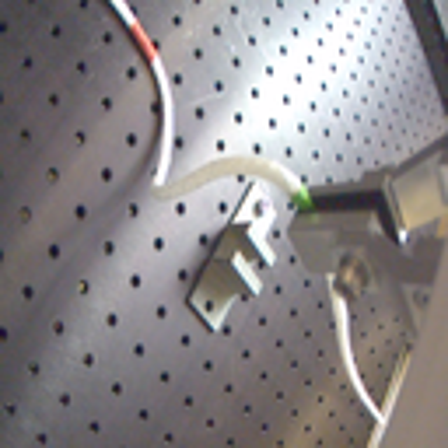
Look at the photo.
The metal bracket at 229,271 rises 2.8 cm from the tabletop.
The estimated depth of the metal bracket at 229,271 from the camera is 24.9 cm.
